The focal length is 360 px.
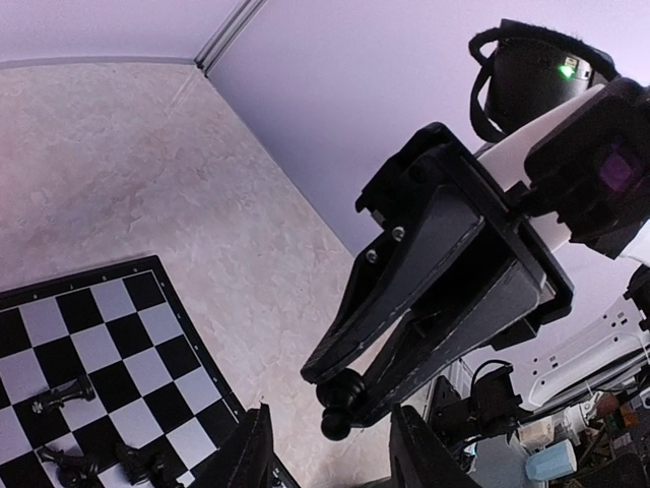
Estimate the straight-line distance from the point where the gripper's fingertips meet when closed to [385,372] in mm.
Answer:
24

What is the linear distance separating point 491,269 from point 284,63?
2.014 ft

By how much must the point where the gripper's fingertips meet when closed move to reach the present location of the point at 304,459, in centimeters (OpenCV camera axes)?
(-2.3, 16.0, 21.6)

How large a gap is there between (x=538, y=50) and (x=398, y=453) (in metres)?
0.183

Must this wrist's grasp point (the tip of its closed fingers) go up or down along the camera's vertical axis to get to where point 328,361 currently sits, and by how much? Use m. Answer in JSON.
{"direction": "up", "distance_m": 0.018}

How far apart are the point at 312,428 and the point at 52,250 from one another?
302mm

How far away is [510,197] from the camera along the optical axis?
0.127 meters

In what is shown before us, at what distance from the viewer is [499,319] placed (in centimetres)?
10.7

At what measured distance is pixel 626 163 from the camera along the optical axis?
2.58 inches

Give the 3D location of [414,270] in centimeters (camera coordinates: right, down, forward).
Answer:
(2.7, 0.8, 10.7)

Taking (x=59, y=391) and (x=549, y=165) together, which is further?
(x=59, y=391)

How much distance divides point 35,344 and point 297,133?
56.0 centimetres

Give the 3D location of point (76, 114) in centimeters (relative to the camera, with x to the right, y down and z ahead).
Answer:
(-29.0, -15.1, 32.8)

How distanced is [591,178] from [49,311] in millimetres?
309

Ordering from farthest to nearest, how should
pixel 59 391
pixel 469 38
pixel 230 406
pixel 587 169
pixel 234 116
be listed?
pixel 234 116, pixel 469 38, pixel 230 406, pixel 59 391, pixel 587 169

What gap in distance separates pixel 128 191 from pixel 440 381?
54.7 cm

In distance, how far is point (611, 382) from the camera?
54.5 cm

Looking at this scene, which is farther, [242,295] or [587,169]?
[242,295]

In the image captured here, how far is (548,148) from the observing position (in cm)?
8.5

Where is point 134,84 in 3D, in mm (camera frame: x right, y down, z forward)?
(-276, -229, 431)

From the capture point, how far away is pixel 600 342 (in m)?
0.326

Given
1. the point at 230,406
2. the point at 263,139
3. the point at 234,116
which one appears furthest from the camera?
the point at 263,139

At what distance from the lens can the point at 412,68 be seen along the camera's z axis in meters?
0.533

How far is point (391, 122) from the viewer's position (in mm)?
580

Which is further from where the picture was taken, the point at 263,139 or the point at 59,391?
the point at 263,139

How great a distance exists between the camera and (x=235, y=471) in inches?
2.45

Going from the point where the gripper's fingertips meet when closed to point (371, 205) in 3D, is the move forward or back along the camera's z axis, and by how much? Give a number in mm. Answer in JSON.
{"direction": "forward", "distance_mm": 68}
